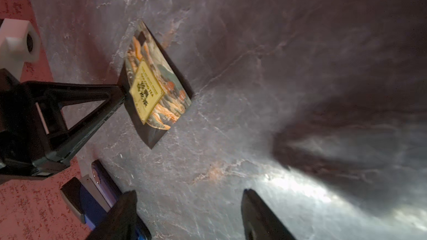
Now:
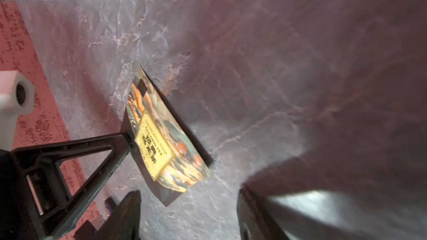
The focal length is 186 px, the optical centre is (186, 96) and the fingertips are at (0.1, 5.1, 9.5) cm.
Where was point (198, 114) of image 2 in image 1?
[190, 61]
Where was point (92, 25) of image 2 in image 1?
out of view
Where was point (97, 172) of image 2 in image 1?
[95, 112]
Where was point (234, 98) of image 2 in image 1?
[220, 43]
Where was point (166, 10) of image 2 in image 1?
out of view
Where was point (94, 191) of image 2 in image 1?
[92, 127]
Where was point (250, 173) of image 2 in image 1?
[226, 104]
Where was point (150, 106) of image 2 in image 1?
[147, 54]
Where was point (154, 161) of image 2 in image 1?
[146, 104]
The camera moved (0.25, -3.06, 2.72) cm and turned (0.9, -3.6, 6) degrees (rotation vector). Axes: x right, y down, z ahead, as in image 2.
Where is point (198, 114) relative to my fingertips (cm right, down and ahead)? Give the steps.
In image 1: (190, 61)
Lens distortion: small
Without the rotation = (190, 61) rotated by (-0.9, 3.6, -6) degrees = (198, 63)
Parallax in y = 63 - 114 = -51 px
Pixels from centre = 63 - 96 = -33 px
Depth = (focal length × move down - pixels from centre × move ahead) / parallax = (186 × (-3.06) - (-33) × 2.72) / (-51) = (-569.16 - (-89.76)) / (-51) = -479.4 / (-51) = 9.4 cm
Right of the camera = (x - centre x) × depth / focal length = (198 - 186) × 9.4 / 186 = 0.6 cm
Down from the camera = (y - centre y) × depth / focal length = (114 - 96) × 9.4 / 186 = 0.9 cm
From the fingertips = (right, down, depth) - fingertips = (0.6, 0.9, 9.4) - (0.1, 5.1, 9.5) = (0.5, -4.2, -0.1) cm
Is that point where the fingertips would close? no
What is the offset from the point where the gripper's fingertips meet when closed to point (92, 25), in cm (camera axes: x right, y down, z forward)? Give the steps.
In image 1: out of view, so can't triangulate
Depth ≈ 15.7 cm
Right of the camera ≈ -7.9 cm
Down from the camera ≈ -5.6 cm
From the fingertips = (right, down, depth) - fingertips = (-7.9, -5.6, 15.7) - (0.1, 5.1, 9.5) = (-8.0, -10.7, 6.2) cm
Is that point where the fingertips would close? no
